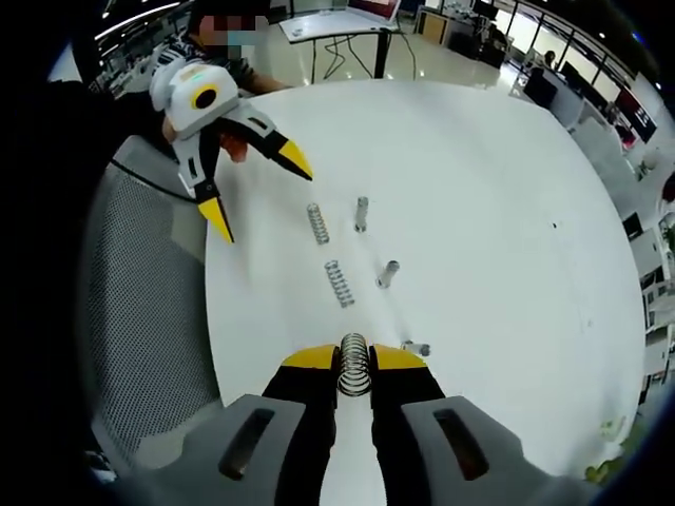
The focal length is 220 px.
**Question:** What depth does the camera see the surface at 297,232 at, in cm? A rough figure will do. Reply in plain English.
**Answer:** From the viewpoint of this photo, the surface at 297,232 is 28 centimetres away.

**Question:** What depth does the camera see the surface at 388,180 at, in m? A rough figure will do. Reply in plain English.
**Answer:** Looking through the camera, the surface at 388,180 is about 0.31 metres away.

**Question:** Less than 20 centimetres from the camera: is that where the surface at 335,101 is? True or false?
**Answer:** False.

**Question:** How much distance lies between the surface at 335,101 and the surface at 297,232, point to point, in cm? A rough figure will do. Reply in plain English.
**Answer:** The distance of the surface at 335,101 from the surface at 297,232 is about 32 centimetres.

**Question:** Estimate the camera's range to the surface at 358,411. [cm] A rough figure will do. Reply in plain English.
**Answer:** Relative to the camera, the surface at 358,411 sits at a depth of 19 centimetres.

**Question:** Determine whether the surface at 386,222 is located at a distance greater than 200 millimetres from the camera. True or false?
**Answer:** True.

